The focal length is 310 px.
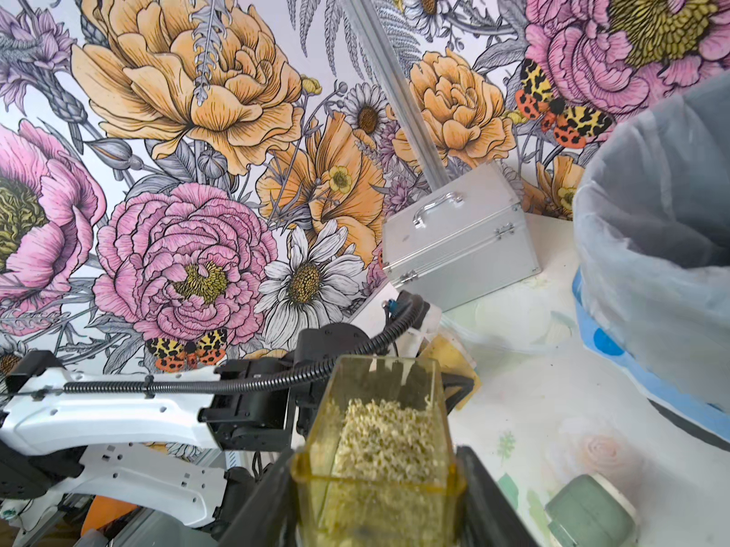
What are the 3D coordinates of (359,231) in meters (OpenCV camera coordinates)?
(-0.013, -0.097, 0.786)

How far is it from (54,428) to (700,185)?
66.7 cm

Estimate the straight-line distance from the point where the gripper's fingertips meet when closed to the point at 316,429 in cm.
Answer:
2.1

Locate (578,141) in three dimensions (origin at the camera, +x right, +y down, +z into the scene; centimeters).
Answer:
(33.7, -19.3, 47.7)

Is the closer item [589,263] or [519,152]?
[589,263]

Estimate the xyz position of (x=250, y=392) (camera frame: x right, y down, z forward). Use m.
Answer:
(-0.113, 0.110, 0.304)

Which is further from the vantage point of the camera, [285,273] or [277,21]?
[285,273]

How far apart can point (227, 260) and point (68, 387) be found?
36.8 centimetres

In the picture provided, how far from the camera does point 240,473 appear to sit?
0.500 m

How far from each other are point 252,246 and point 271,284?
0.094 meters

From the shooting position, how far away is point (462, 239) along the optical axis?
0.519 meters

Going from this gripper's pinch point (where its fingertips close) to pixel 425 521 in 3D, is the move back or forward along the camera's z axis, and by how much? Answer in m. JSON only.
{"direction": "back", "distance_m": 0.019}

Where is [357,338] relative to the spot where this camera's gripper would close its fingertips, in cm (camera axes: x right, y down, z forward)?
(-1.1, 0.5, 20.5)

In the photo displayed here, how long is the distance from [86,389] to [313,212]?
1.621 feet

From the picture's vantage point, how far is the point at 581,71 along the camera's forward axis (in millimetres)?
410

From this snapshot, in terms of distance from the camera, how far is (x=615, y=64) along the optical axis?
37.6 centimetres

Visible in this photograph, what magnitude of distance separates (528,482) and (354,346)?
11.80 inches

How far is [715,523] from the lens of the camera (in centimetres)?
27.4

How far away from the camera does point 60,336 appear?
0.579 metres

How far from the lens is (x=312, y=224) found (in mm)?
727

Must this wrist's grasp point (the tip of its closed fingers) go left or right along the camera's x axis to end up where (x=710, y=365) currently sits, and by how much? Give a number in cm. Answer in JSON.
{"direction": "right", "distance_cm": 24.1}

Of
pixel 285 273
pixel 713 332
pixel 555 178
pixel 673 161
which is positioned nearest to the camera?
pixel 713 332

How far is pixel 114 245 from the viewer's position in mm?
575

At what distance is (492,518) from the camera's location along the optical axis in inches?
2.30

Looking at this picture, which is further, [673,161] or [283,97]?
[283,97]

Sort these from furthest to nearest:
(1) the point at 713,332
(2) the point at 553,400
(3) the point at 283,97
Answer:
(3) the point at 283,97 > (2) the point at 553,400 > (1) the point at 713,332

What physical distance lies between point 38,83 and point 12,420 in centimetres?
46.0
